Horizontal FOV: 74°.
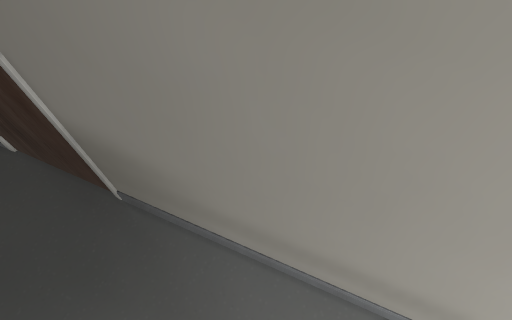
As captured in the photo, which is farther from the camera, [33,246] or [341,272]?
[33,246]

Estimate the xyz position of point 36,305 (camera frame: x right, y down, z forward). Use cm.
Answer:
(-104.7, 69.4, 162.0)

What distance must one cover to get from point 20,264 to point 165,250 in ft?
2.444

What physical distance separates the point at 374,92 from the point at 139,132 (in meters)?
0.782

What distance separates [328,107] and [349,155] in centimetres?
13.9

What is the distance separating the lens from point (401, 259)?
100.4 centimetres

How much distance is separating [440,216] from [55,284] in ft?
5.705

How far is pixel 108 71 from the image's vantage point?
870mm

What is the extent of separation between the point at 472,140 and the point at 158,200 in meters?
1.381

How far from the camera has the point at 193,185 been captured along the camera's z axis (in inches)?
49.78

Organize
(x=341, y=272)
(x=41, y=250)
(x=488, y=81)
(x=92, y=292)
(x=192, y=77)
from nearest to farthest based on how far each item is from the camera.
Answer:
(x=488, y=81) < (x=192, y=77) < (x=341, y=272) < (x=92, y=292) < (x=41, y=250)

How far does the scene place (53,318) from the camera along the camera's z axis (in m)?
1.584

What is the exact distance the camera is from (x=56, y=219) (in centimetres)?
186.3

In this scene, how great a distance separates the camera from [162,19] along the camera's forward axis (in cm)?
63.4

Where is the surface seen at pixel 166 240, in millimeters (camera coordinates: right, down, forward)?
(-464, 418, 1761)

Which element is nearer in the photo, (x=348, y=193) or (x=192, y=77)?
(x=192, y=77)

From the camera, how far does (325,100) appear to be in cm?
61.8

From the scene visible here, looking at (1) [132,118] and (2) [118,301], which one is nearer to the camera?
(1) [132,118]

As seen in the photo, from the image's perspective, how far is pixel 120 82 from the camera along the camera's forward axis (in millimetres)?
889

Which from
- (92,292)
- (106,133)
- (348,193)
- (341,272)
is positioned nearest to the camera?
(348,193)

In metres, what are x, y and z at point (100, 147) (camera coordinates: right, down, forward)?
(-0.632, -0.051, 1.380)

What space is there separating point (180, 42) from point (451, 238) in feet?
2.454

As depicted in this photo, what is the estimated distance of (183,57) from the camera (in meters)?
0.695
